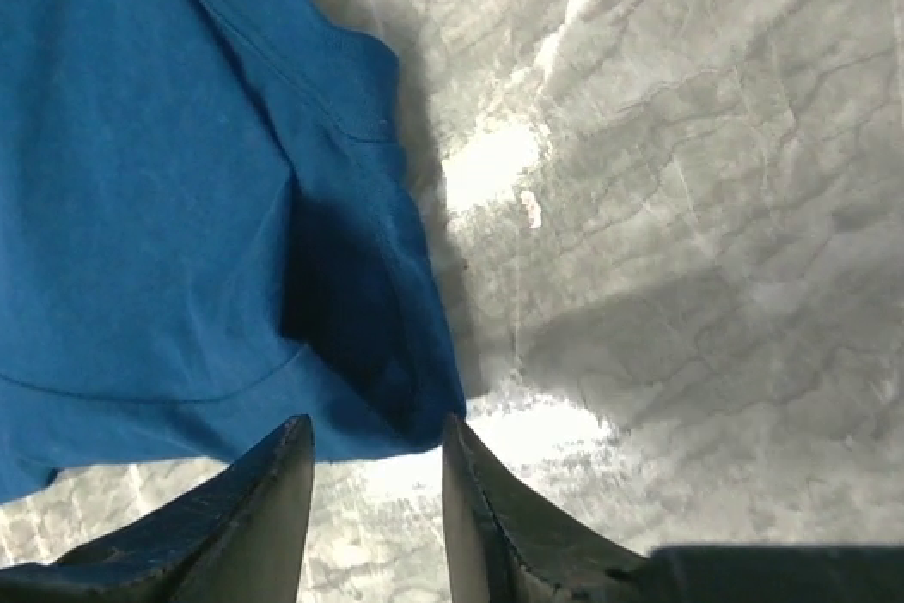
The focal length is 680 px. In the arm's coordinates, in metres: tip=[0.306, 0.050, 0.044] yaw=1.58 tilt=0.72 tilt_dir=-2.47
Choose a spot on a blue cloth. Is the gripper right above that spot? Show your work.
Blue cloth: pixel (131, 234)
Going straight down, the gripper lands at: (427, 395)
Offset right in the image: about -0.097 m
Offset up in the image: about 0.034 m
Image right, in the arm's axes = (cos(yaw), sin(yaw)) = (cos(1.58), sin(1.58)) = (-0.009, 1.000)
Image up, in the arm's axes = (-sin(yaw), cos(yaw)) = (-1.000, -0.009)
Move = offset right * image right + offset up * image up = -0.097 * (-0.009, 1.000) + 0.034 * (-1.000, -0.009) = (-0.033, -0.097) m
Goal = tip + move = (0.306, 0.050) + (-0.033, -0.097) = (0.273, -0.047) m
Distance to move = sqrt((-0.033)^2 + (-0.097)^2) = 0.102 m
Lined up (within 0.02 m)? 0.102 >= 0.02, so no
